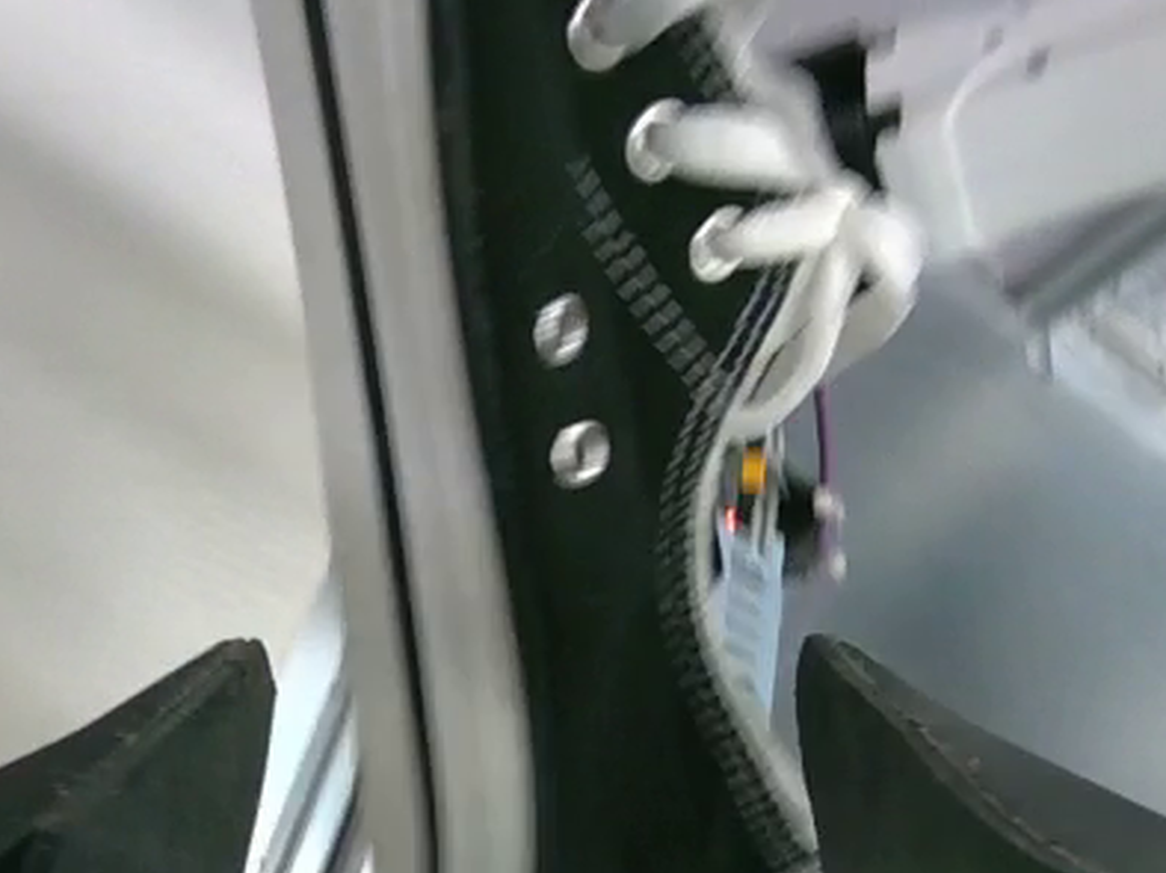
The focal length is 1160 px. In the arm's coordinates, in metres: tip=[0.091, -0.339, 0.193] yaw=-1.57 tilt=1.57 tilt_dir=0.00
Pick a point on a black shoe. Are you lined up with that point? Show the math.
Black shoe: at (548, 312)
Going straight down, the gripper lands at: (436, 753)
Error right in the image: about -0.010 m (measured in the arm's xy plane; from this camera angle, the point appears right of the landing spot)
Error up in the image: about 0.040 m
Image right, in the arm's axes = (cos(yaw), sin(yaw)) = (cos(-1.57), sin(-1.57)) = (0.001, -1.000)
Image up, in the arm's axes = (-sin(yaw), cos(yaw)) = (1.000, 0.001)
Move = error right * image right + error up * image up = -0.010 * (0.001, -1.000) + 0.040 * (1.000, 0.001) = (0.040, 0.010) m
Goal = tip + move = (0.091, -0.339) + (0.040, 0.010) = (0.131, -0.329) m
Distance to move = sqrt(0.040^2 + 0.010^2) = 0.041 m
Lined up (within 0.02 m)? 0.041 >= 0.02, so no
